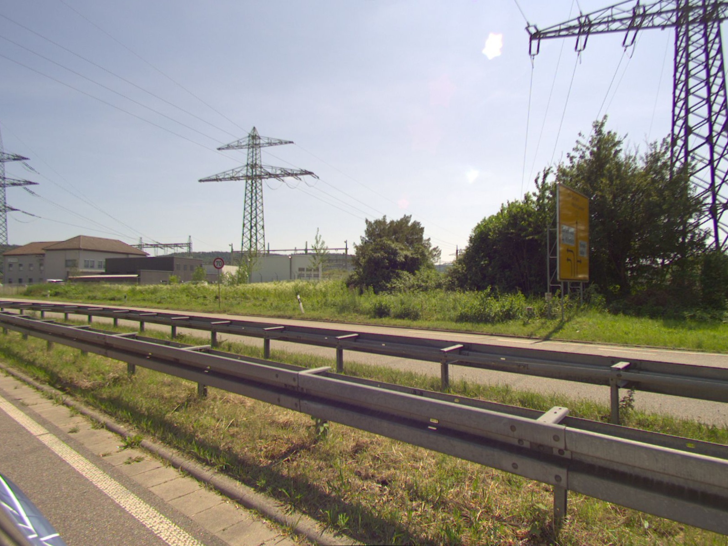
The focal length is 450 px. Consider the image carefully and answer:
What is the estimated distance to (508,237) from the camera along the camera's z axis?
81.4ft

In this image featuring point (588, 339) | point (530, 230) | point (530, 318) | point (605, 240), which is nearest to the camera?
point (588, 339)

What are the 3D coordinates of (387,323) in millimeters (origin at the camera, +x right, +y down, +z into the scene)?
(1037, 2108, 19656)

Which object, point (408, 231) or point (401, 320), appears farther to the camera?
point (408, 231)

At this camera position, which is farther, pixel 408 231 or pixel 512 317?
pixel 408 231

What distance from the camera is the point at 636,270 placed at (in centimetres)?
2354

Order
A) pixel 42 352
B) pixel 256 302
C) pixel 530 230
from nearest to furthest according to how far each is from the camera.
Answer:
1. pixel 42 352
2. pixel 530 230
3. pixel 256 302

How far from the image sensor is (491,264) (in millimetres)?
26945

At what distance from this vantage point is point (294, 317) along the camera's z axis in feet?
76.4

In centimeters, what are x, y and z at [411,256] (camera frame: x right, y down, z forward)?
(334, -111, 3205)

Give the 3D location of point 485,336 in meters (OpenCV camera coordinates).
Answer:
(4.26, 2.15, 15.77)

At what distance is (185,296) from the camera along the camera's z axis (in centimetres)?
3922

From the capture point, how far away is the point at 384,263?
98.6 feet

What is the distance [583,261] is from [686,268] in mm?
7306

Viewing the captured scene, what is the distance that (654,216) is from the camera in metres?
21.5

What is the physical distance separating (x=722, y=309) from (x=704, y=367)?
12.3 m

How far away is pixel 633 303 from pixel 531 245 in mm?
7192

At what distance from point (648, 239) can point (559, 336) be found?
509 inches

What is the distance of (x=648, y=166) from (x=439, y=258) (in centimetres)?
1779

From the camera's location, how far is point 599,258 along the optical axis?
929 inches

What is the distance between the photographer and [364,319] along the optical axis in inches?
820

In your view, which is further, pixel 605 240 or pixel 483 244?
pixel 483 244

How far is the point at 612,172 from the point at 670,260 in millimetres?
5365
